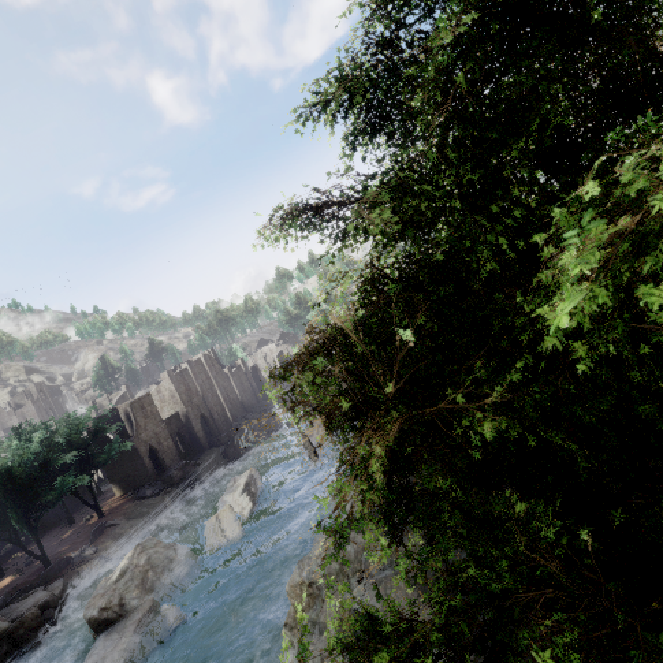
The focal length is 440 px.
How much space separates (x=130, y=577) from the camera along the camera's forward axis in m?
28.7

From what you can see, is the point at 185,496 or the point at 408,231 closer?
the point at 408,231

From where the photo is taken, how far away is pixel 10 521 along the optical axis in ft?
121

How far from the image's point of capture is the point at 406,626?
4.12 meters

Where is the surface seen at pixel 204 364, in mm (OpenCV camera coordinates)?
(-20815, 5148, 71355)

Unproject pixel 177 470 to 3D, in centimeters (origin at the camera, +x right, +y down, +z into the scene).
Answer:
(-1896, 1686, 5433)

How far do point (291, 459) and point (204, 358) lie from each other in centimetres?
3101

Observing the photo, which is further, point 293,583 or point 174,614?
point 174,614

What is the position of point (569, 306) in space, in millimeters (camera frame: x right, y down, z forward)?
(988, -108, 1843)

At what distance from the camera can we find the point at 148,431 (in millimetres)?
55448

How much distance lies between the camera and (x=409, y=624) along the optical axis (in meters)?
3.94

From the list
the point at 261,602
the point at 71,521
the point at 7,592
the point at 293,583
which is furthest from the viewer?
the point at 71,521

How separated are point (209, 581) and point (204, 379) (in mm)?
44125

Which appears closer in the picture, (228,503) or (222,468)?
(228,503)

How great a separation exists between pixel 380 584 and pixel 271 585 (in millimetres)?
13235

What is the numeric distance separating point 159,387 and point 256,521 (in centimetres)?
3485

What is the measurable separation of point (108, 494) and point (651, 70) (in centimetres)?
6786

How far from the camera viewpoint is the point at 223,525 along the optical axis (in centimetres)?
3516

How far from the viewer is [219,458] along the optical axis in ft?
194

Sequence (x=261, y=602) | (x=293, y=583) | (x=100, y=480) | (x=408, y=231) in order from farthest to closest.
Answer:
(x=100, y=480)
(x=261, y=602)
(x=293, y=583)
(x=408, y=231)

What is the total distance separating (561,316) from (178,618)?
30.2m

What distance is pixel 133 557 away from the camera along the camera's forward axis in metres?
30.3

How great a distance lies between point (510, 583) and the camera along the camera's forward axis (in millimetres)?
3876
